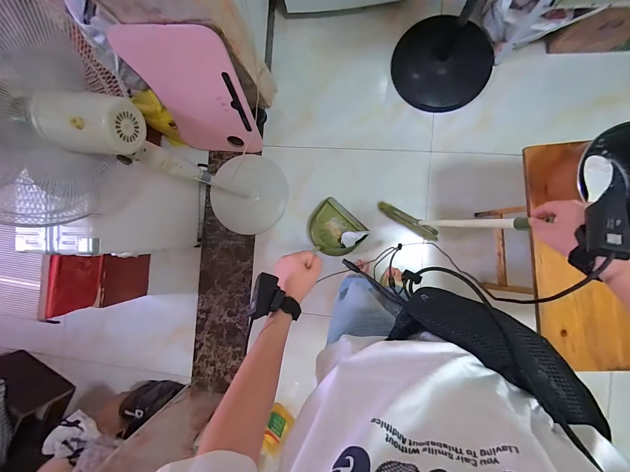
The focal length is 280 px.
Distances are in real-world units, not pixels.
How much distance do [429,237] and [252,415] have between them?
108.2 centimetres

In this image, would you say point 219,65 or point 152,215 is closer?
point 219,65

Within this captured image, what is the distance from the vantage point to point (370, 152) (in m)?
1.365

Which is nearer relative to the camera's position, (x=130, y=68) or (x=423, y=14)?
(x=130, y=68)

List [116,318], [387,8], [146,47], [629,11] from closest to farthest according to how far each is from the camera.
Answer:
1. [146,47]
2. [629,11]
3. [387,8]
4. [116,318]

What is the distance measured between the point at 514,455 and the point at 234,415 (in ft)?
0.886

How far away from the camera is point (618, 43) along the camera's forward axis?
3.784ft

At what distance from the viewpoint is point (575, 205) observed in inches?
14.33

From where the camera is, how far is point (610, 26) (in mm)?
1090

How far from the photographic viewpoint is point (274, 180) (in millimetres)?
1347

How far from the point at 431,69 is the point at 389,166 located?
47.2 cm

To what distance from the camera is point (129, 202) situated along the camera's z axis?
1.081 meters

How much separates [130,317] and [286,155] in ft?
4.309

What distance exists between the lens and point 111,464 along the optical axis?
3.206ft

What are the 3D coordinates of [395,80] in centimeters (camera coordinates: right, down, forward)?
(39.2, -76.0, 137.7)

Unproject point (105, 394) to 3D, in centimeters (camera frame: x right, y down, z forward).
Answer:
(-102.3, 77.6, 138.2)

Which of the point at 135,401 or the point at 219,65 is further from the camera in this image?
the point at 135,401

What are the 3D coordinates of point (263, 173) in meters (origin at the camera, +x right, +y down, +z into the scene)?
(-0.242, -0.291, 1.324)

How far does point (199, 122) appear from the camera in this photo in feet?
4.087

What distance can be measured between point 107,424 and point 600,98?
8.680ft

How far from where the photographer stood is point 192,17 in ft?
2.693

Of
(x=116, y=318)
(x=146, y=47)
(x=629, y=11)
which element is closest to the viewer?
(x=146, y=47)

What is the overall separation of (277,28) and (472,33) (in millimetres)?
868
